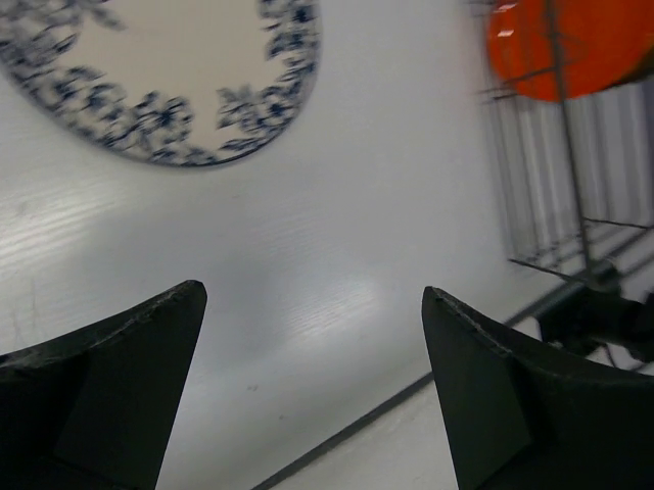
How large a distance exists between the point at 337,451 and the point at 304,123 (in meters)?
0.302

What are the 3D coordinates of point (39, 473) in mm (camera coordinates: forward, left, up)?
(71, 51, -40)

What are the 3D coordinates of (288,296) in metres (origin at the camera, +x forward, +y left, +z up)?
(0.346, 0.033, -0.041)

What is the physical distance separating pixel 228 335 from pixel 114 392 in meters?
0.237

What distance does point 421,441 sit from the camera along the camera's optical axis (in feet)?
1.394

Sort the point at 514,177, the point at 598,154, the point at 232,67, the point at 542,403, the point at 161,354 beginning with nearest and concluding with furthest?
the point at 542,403
the point at 161,354
the point at 232,67
the point at 514,177
the point at 598,154

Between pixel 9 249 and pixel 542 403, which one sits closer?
pixel 542 403

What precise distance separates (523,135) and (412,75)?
180 mm

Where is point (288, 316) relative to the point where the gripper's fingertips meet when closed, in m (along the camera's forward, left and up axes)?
(0.198, 0.027, -0.042)

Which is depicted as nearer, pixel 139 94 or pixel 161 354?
pixel 161 354

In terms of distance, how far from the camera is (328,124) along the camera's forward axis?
358mm

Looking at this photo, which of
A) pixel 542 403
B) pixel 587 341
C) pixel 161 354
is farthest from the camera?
pixel 587 341

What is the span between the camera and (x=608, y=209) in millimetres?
592

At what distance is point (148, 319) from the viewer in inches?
4.17

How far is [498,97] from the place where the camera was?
46.0 centimetres

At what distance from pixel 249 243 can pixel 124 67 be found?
0.489 ft

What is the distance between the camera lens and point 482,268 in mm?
464

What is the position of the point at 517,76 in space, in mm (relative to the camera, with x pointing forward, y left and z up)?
(434, -208, 189)

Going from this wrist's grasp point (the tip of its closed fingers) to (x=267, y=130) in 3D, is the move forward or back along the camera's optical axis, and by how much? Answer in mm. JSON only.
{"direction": "forward", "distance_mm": 140}

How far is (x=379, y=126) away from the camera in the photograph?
1.260 feet

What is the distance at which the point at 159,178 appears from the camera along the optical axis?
0.292 meters

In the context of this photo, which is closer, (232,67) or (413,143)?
(232,67)

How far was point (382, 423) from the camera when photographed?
0.400 metres

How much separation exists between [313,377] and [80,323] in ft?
0.629

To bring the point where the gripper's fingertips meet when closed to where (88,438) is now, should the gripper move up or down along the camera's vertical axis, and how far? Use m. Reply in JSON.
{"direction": "down", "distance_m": 0.022}

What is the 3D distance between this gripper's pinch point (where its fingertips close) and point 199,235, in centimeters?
18.5

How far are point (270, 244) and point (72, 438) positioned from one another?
263mm
